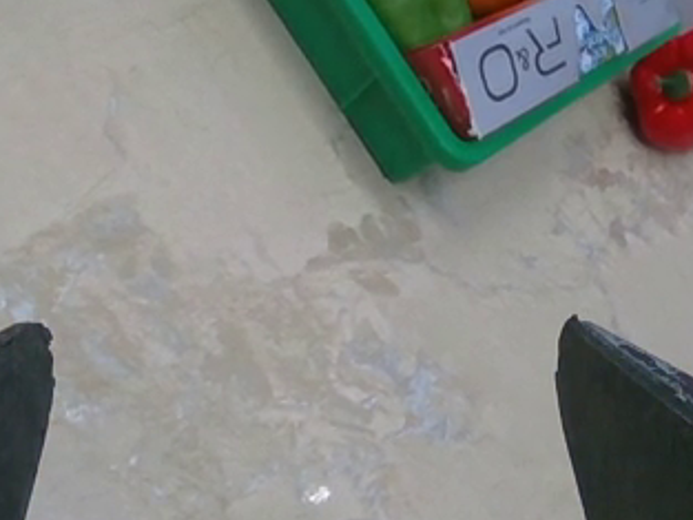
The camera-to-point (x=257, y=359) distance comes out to 394 millimetres.
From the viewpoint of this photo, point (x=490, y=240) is 490 millimetres away.
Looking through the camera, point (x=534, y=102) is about 432 millimetres away.
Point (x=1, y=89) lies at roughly 373 millimetres from the camera.
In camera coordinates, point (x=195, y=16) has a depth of 439 millimetres.
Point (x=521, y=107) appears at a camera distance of 427 millimetres.
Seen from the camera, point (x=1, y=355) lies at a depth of 124 millimetres.
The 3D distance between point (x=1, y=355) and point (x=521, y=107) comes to 343 millimetres.
